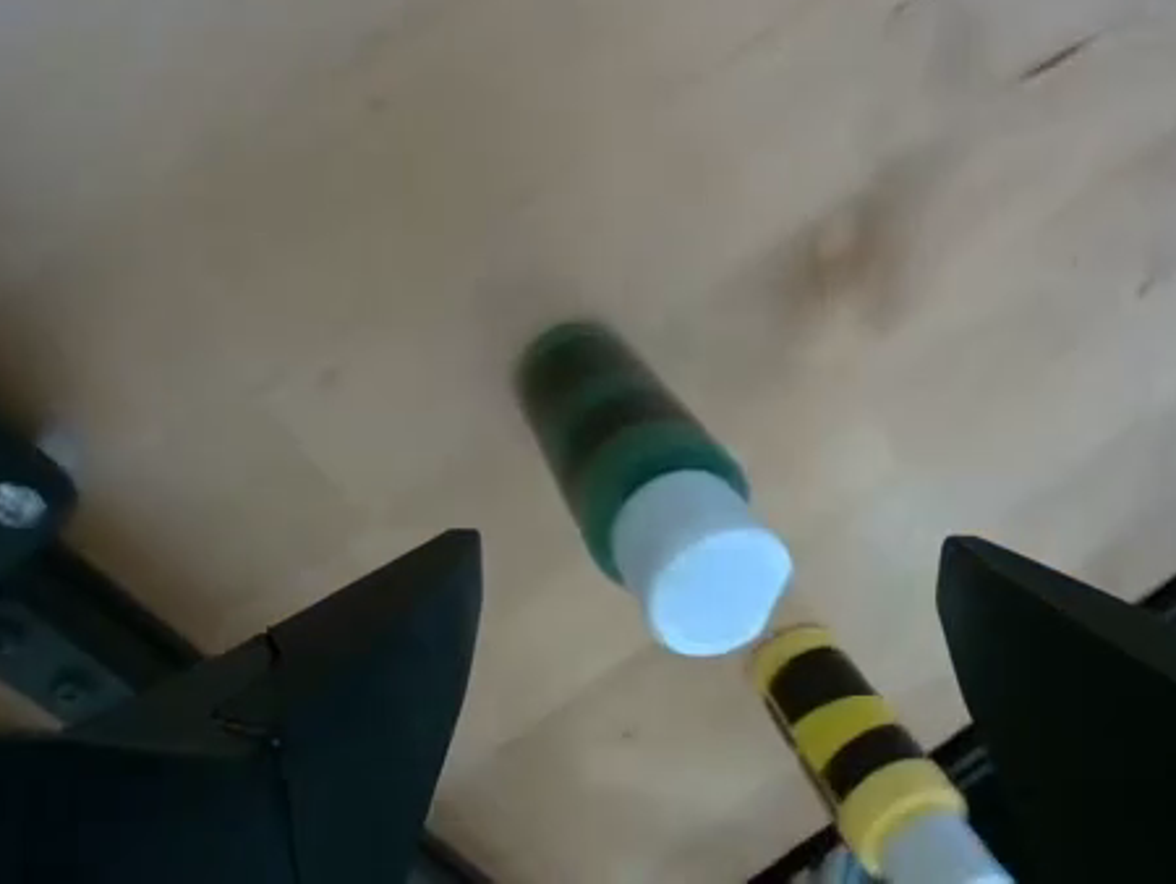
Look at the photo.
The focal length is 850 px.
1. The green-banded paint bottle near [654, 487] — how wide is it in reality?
Approximately 3.0 cm
